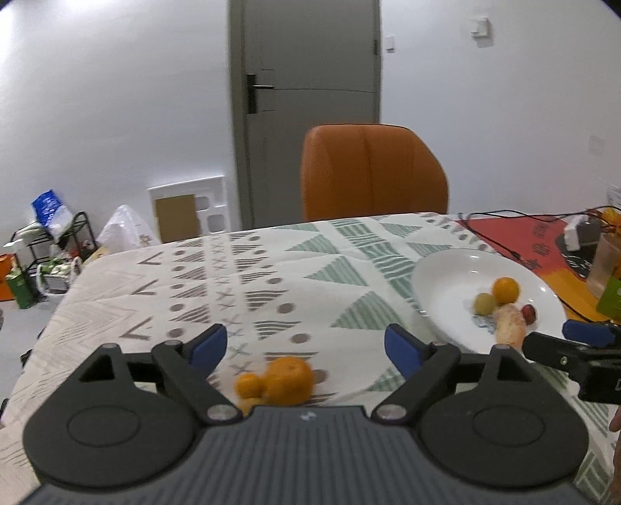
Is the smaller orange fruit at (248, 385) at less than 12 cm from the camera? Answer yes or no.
no
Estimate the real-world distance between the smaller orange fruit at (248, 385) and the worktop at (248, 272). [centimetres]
19.2 cm
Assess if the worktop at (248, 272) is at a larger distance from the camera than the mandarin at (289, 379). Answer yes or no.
yes
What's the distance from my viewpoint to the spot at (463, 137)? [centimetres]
101.0 cm
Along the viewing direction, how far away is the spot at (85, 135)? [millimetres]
1204 mm
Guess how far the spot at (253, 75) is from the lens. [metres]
1.334 m
